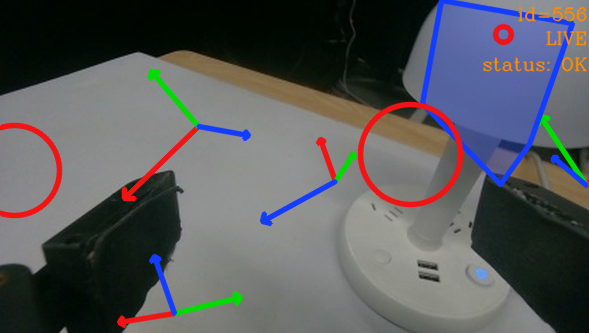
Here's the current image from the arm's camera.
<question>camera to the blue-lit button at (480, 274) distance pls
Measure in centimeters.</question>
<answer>about 19.4 centimetres</answer>
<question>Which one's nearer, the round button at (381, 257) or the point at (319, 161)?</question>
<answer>the round button at (381, 257)</answer>
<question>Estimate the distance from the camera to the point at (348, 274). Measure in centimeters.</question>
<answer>about 21.2 centimetres</answer>
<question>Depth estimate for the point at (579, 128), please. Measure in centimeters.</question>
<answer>about 10.9 centimetres</answer>
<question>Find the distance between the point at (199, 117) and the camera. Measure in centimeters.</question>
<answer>about 38.3 centimetres</answer>
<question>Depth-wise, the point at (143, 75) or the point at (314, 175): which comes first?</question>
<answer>the point at (314, 175)</answer>
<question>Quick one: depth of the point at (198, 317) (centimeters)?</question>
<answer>about 19.5 centimetres</answer>
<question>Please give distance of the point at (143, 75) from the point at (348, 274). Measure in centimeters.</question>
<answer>about 43.1 centimetres</answer>
